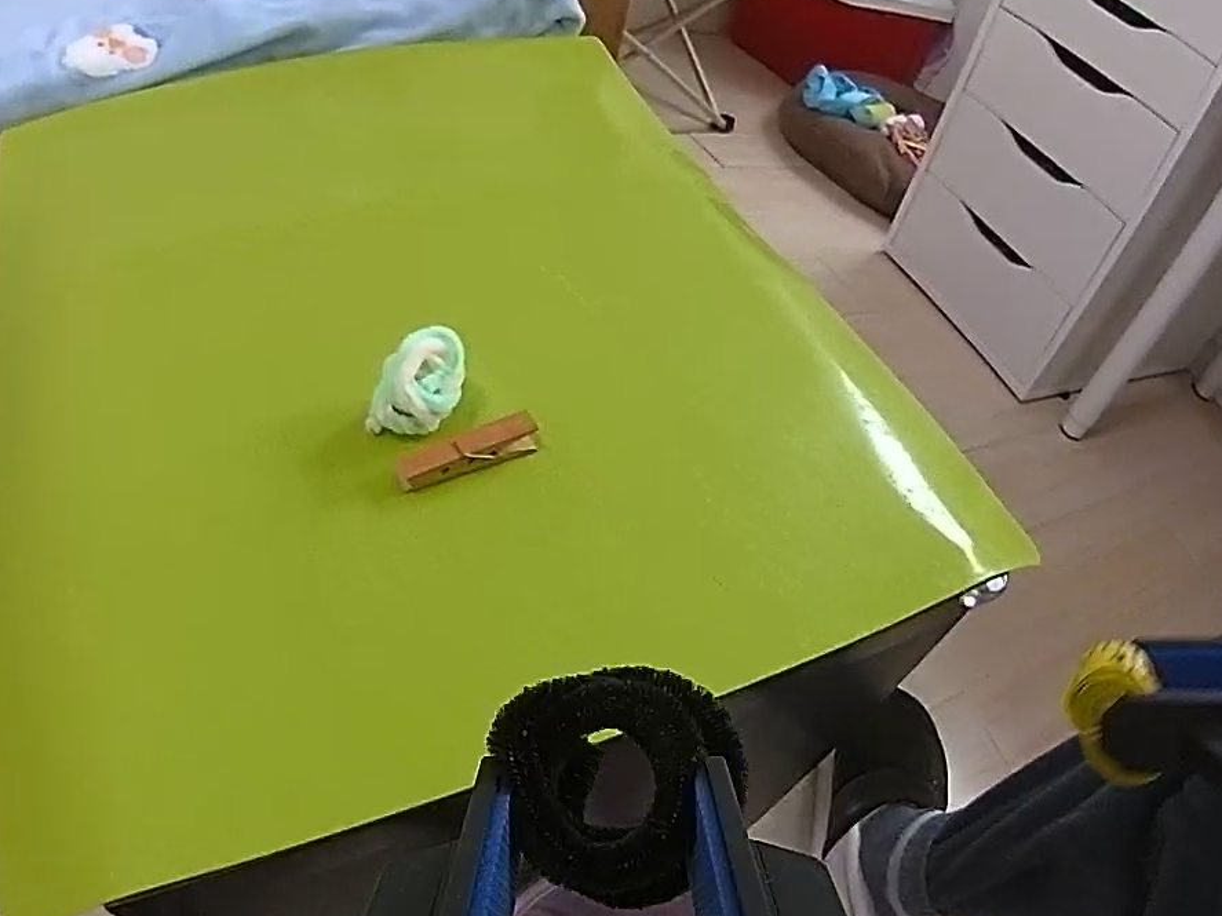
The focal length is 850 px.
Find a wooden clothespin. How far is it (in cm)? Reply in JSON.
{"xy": [466, 458], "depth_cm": 33.9}
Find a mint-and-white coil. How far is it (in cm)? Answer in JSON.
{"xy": [419, 376], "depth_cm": 33.2}
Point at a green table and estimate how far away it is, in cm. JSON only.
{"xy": [265, 229], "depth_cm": 42.0}
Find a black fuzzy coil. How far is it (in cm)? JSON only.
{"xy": [616, 783], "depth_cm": 12.1}
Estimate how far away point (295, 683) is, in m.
0.28
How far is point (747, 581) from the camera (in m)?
0.34
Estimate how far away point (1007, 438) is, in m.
1.05
